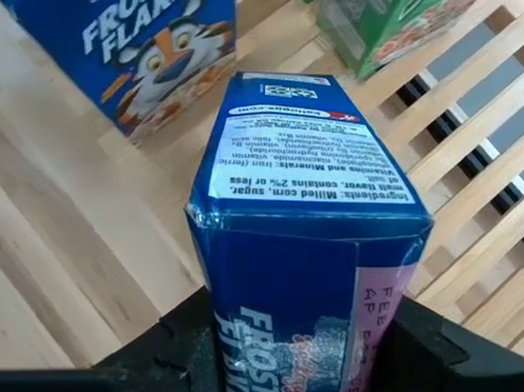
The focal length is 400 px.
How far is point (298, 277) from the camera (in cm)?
6.9
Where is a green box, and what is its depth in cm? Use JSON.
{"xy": [377, 29], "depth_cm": 18.0}
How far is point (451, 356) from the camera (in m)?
0.062
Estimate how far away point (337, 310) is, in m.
0.073
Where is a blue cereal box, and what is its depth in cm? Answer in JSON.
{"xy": [310, 219], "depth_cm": 6.5}
